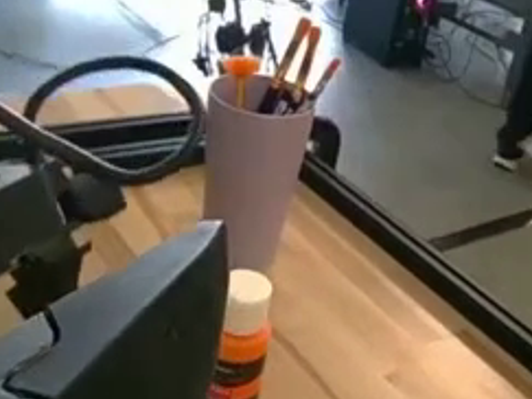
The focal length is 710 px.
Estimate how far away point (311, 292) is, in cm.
52.0
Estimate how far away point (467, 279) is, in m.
0.552
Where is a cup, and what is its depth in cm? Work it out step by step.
Location: (257, 141)
Opposite edges: (207, 169), (296, 176)
Size in pixels = sqrt((296 - 207)^2 + (176 - 169)^2) = 89 px
Real size ≈ 6.3 cm
Depth = focal length * real size / size in pixels = 710 * 6.3 / 89 = 50.3 cm
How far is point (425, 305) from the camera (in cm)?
53.4
